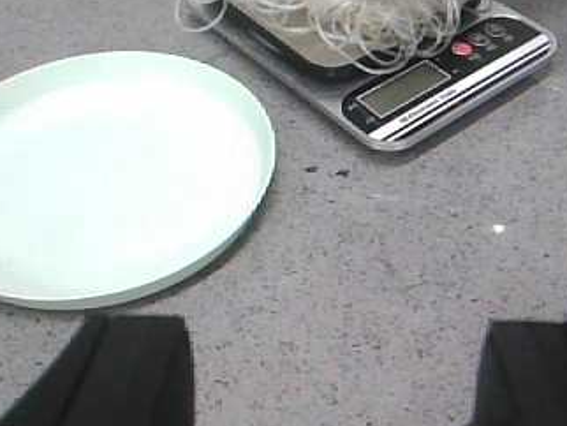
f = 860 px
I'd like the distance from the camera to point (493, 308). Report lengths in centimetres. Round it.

Roughly 40 centimetres.

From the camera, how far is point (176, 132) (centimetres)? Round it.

49 centimetres from the camera.

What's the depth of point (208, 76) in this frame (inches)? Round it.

The depth is 20 inches.

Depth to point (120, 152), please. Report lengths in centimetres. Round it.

Somewhere near 48 centimetres.

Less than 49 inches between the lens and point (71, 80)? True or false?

True

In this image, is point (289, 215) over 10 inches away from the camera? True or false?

True

